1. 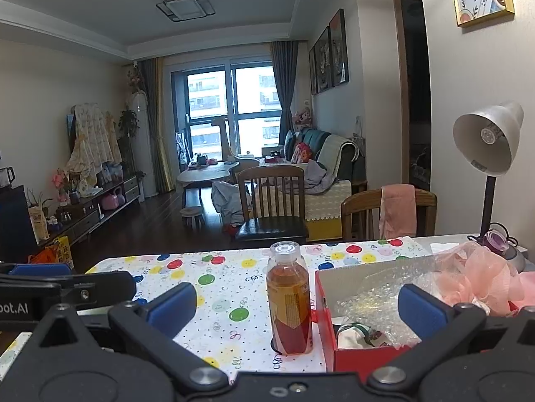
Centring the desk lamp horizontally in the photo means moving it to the left.
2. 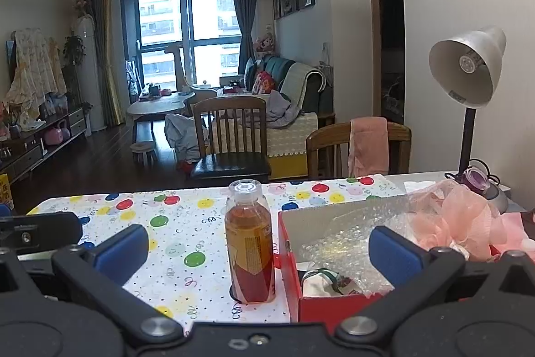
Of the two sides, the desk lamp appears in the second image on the right.
